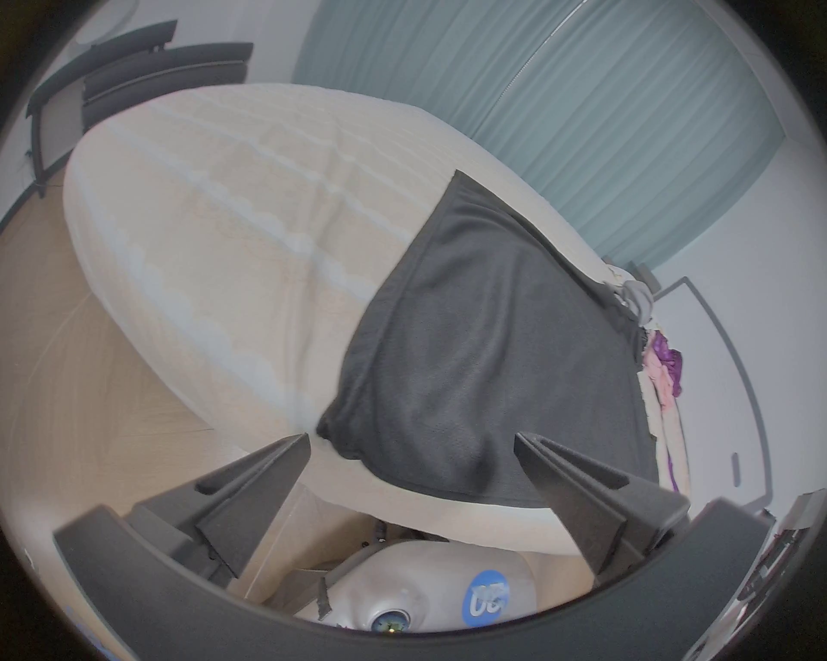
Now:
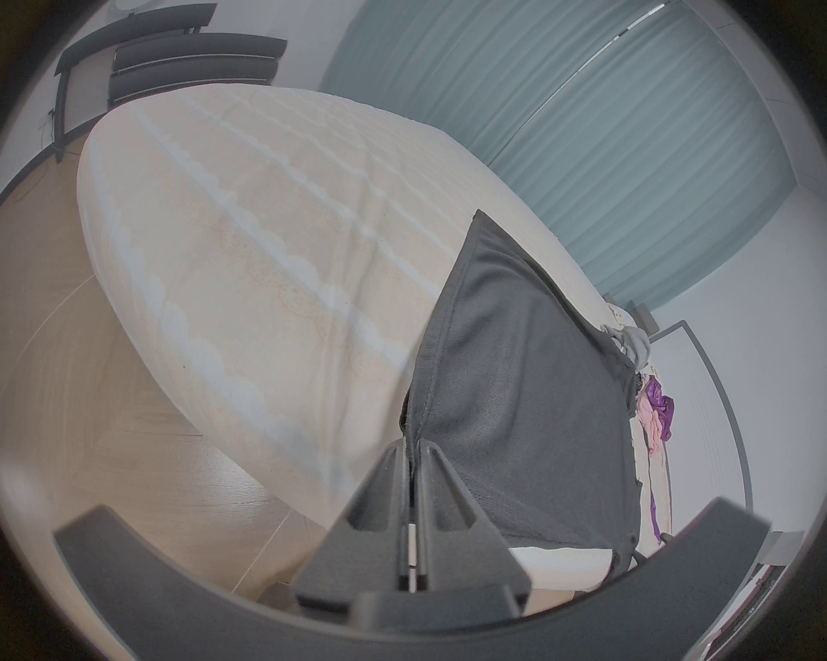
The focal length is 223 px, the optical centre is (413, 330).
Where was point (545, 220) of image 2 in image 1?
[535, 188]
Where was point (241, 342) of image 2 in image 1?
[209, 286]
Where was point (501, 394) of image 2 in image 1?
[486, 331]
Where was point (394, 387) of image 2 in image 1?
[362, 320]
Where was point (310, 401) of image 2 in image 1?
[272, 334]
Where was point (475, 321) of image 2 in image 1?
[452, 263]
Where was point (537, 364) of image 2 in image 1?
[528, 307]
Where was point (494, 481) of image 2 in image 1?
[486, 421]
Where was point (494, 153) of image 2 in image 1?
[475, 125]
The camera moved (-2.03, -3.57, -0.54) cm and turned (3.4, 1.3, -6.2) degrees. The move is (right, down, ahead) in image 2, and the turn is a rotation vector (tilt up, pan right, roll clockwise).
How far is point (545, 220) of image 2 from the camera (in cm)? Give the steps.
Same point in image 1: (535, 188)
Lens distortion: too large to triangulate
Depth ≈ 131.6 cm
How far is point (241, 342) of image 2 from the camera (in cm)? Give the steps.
Same point in image 1: (209, 286)
Lens distortion: too large to triangulate
Depth ≈ 9.7 cm
